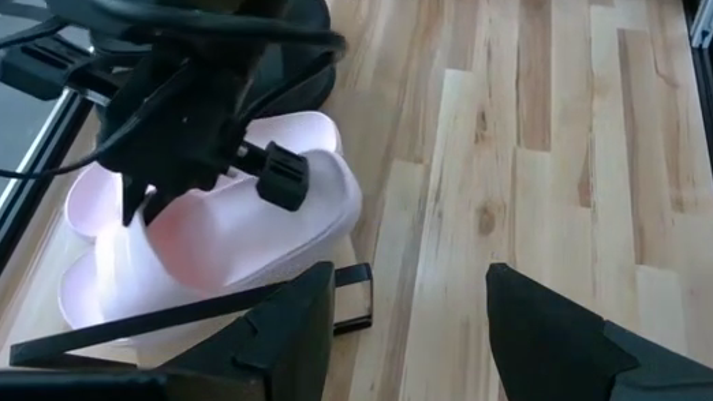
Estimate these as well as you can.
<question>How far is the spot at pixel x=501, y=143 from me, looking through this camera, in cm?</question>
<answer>51.3 centimetres</answer>
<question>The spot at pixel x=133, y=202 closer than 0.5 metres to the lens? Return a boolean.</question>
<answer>true</answer>
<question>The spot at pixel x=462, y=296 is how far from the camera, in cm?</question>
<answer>43.5 centimetres</answer>
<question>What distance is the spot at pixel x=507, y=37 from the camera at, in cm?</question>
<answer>58.8 centimetres</answer>
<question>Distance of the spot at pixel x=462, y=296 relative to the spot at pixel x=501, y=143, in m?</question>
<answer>0.192 metres</answer>
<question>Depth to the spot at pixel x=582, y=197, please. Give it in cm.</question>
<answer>48.1 centimetres</answer>
